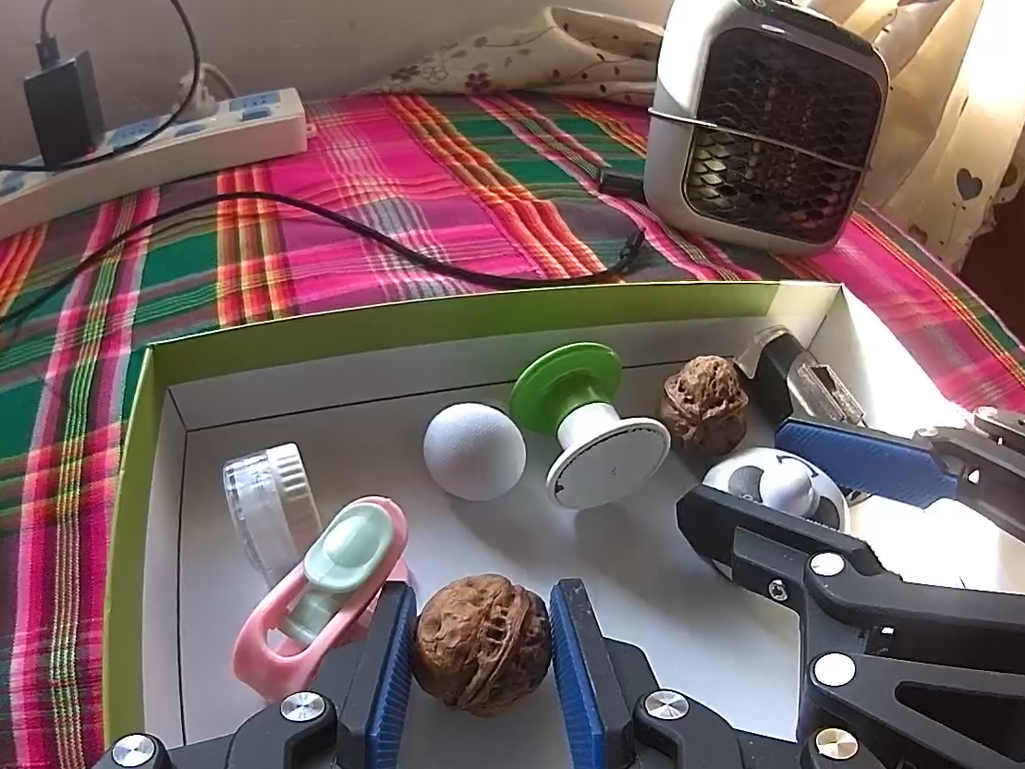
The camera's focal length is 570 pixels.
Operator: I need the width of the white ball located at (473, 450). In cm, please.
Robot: Something like 2.5 centimeters.
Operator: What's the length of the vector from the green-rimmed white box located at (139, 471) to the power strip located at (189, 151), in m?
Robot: roughly 0.249 meters
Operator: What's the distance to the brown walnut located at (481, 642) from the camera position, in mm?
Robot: That's 102 millimeters.
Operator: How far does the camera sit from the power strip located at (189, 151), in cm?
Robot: Somewhere near 26.4 centimeters.
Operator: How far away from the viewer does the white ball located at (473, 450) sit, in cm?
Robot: It's 13.7 centimeters away.
